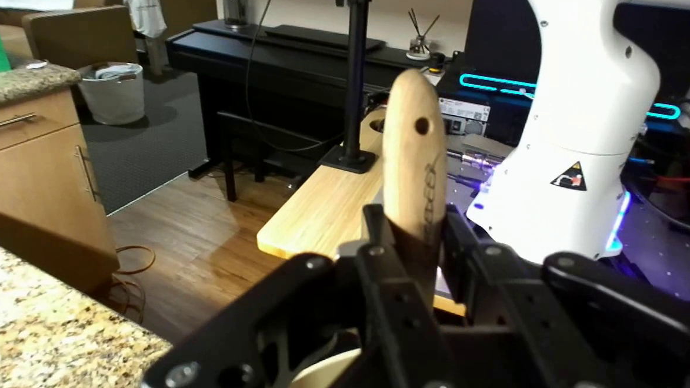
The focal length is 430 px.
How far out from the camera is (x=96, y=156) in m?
2.483

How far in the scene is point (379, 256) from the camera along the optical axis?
12.6cm

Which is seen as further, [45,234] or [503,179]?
[45,234]

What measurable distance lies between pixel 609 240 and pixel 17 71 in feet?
4.802

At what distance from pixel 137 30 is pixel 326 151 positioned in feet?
8.167

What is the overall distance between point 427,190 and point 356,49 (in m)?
0.554

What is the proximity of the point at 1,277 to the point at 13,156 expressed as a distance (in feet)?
2.616

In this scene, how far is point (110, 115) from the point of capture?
2784mm

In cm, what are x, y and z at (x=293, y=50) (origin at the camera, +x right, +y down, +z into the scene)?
(-23.0, -63.5, 191.0)

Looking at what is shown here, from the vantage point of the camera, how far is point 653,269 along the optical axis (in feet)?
1.824

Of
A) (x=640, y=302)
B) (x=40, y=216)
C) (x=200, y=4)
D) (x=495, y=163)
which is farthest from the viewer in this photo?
(x=200, y=4)

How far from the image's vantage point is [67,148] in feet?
4.179

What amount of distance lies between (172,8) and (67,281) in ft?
9.124

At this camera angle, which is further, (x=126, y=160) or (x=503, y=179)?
(x=126, y=160)

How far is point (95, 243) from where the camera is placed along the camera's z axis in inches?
58.35

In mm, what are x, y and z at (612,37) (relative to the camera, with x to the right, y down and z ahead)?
(257, -151, 421)

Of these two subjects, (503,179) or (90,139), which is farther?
(90,139)

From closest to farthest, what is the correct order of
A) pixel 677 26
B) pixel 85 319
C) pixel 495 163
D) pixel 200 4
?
pixel 85 319 → pixel 495 163 → pixel 677 26 → pixel 200 4

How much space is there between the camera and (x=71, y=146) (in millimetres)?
1283

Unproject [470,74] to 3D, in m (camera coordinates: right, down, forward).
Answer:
(0.252, -0.240, 0.873)

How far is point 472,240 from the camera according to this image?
0.138 meters

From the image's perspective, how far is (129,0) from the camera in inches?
129.23
